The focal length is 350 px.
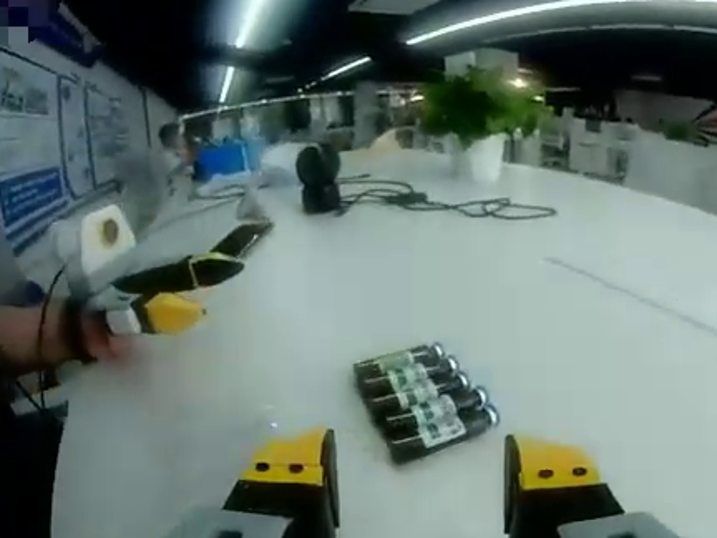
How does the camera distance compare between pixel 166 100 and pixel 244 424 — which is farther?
pixel 166 100

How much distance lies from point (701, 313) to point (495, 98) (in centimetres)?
66.7

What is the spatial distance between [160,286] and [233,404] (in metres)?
0.138

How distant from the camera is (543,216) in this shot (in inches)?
21.86

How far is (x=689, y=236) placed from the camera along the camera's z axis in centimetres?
41.1

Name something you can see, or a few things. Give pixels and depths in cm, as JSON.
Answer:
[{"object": "potted plant", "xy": [480, 117], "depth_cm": 76.0}]

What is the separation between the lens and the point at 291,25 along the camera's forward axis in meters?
4.121

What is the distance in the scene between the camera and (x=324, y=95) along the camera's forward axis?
566.4cm

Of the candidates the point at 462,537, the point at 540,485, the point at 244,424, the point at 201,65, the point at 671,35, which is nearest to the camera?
the point at 540,485

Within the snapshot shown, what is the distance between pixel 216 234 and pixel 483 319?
545mm

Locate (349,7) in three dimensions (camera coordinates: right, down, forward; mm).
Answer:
(-309, -3353, 3657)

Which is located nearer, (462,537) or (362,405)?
(462,537)

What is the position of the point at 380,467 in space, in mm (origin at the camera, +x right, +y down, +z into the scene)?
(8, 114, 181)

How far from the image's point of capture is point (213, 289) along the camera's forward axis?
0.433 metres

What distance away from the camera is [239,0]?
3129 mm

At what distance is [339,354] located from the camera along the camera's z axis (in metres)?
0.285

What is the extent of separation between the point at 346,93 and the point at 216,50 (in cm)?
244.2

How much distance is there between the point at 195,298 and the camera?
1.374 feet
